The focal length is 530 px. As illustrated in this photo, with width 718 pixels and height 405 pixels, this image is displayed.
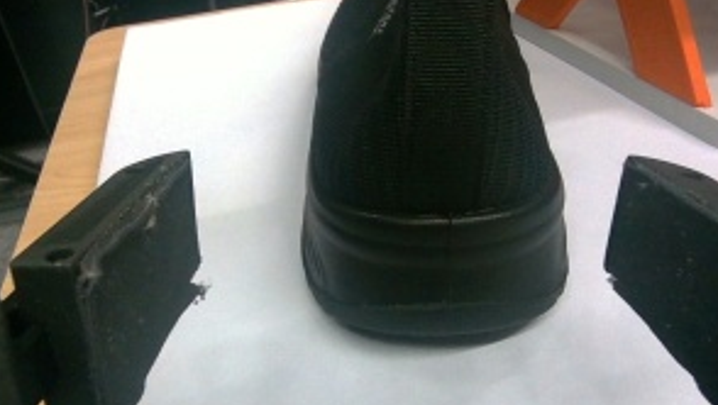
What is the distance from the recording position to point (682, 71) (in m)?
0.23

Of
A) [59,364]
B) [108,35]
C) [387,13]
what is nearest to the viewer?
[59,364]

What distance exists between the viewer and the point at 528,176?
136mm

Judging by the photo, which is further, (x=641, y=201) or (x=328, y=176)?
(x=328, y=176)

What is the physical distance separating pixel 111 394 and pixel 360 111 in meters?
0.08

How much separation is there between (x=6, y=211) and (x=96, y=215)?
1438 millimetres

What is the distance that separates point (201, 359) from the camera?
0.16m

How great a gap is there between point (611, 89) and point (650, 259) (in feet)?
0.68

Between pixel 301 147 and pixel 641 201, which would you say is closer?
pixel 641 201

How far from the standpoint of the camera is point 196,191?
0.23 m

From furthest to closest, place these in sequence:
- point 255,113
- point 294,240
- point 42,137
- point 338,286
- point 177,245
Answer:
point 42,137
point 255,113
point 294,240
point 338,286
point 177,245

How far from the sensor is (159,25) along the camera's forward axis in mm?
411

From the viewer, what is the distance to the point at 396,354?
15.7 cm

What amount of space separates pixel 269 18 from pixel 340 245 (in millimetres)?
309

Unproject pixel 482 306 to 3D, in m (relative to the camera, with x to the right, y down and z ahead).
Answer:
(0.034, 0.028, 0.147)

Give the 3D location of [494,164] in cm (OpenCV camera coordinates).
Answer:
(3.3, -0.9, 13.1)

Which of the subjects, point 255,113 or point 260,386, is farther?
point 255,113

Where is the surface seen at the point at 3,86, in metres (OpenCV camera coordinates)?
(-0.931, -0.304, 1.354)

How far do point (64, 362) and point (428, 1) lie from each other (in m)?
0.10

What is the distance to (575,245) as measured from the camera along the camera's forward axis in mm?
186

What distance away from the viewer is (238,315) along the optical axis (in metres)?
0.17

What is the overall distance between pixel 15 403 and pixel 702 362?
90mm

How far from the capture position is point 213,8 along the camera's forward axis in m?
1.60
